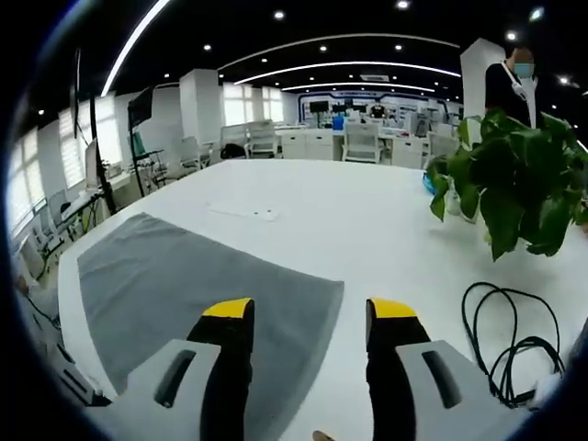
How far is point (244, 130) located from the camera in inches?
108.43

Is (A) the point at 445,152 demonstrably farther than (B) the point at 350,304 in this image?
Yes

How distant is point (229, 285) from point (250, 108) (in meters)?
6.78

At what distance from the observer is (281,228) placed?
1.348 ft

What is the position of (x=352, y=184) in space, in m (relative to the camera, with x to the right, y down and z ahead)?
(0.161, -0.101, 0.627)

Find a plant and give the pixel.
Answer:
(509, 189)

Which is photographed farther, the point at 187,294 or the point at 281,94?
the point at 281,94

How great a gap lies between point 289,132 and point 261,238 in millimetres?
2650

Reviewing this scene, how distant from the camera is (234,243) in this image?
0.37m

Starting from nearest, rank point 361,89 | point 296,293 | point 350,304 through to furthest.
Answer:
point 350,304, point 296,293, point 361,89

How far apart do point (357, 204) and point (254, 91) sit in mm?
6939

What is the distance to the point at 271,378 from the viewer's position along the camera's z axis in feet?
0.48

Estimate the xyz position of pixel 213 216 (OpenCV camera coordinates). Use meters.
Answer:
(-0.239, 0.005, 0.477)

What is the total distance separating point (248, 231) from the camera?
40.7 centimetres

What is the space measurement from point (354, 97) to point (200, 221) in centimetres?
677.8

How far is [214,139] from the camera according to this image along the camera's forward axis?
4.10 meters

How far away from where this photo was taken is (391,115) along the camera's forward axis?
527.1cm

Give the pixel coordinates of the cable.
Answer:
(509, 344)

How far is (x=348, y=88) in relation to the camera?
550.5 cm
